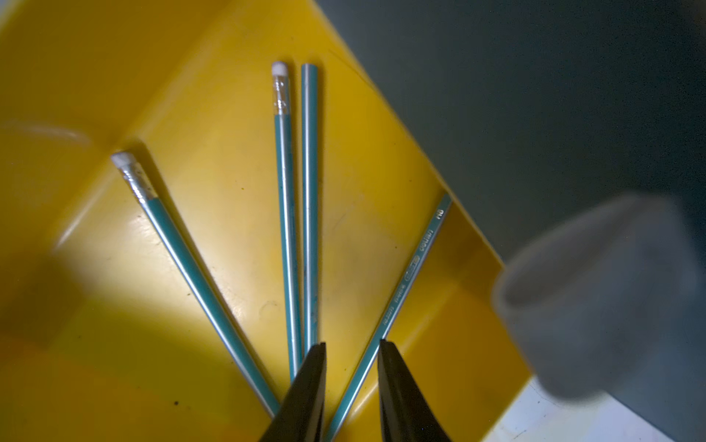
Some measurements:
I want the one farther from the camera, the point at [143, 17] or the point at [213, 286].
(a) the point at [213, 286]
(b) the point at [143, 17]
a
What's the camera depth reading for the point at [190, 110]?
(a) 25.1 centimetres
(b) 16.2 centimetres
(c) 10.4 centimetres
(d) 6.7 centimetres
c
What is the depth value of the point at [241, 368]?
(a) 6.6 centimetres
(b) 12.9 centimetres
b
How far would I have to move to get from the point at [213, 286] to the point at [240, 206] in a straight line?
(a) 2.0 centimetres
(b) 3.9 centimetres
b
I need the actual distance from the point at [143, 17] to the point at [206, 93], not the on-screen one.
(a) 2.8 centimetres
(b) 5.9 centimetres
a
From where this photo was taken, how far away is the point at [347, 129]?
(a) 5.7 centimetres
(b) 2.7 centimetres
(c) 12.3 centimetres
c
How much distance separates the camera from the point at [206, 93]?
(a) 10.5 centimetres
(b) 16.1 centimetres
a
